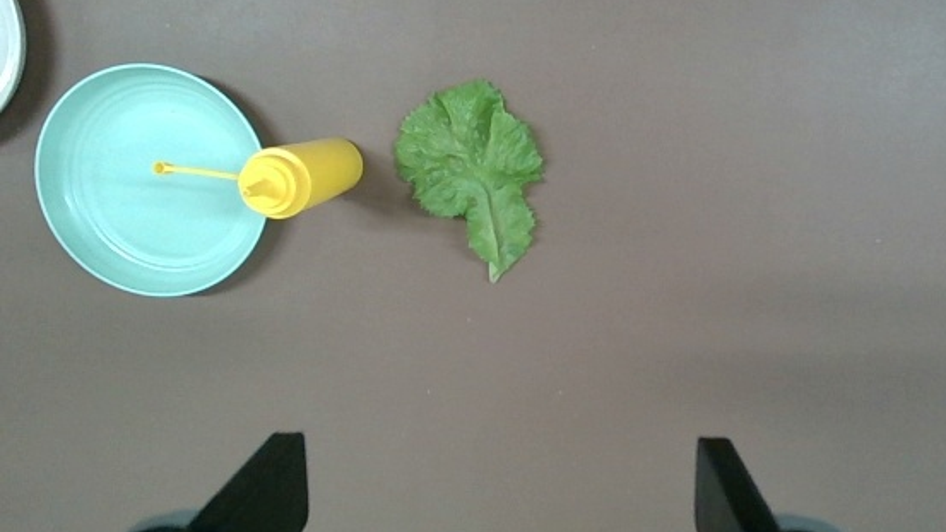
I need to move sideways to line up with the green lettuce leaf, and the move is 6 cm left.
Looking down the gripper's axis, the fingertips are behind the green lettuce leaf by 41 cm.
